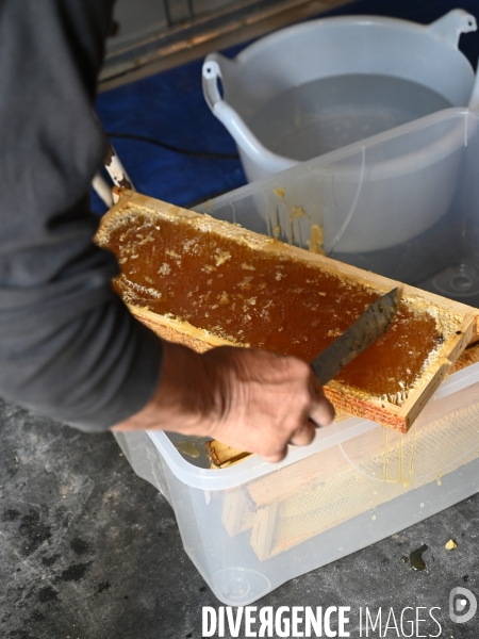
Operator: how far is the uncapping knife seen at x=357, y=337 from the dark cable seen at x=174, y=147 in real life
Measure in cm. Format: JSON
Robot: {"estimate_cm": 82.5}
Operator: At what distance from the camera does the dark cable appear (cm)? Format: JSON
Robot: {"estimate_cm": 172.6}
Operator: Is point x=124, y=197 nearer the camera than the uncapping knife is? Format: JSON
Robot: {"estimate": false}
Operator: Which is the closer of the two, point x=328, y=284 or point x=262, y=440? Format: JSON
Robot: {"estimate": "point x=262, y=440"}
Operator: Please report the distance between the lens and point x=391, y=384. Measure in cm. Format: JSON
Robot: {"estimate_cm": 100.9}
